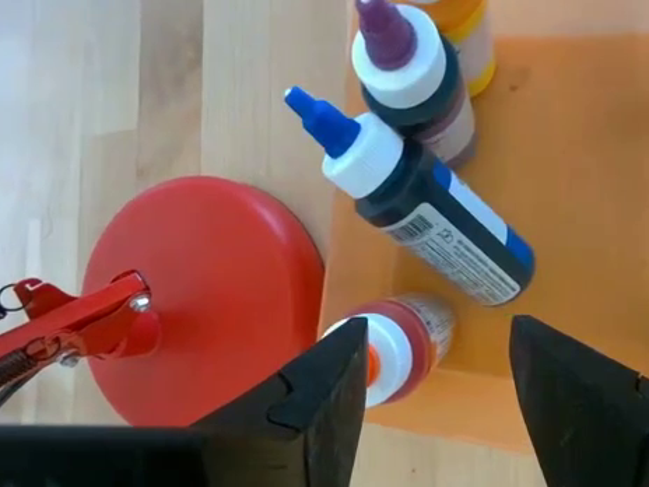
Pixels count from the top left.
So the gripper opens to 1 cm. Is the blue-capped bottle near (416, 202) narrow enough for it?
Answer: No.
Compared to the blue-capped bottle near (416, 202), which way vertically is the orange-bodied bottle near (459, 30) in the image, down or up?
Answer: Up.
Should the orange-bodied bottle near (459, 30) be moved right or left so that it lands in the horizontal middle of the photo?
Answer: Left.
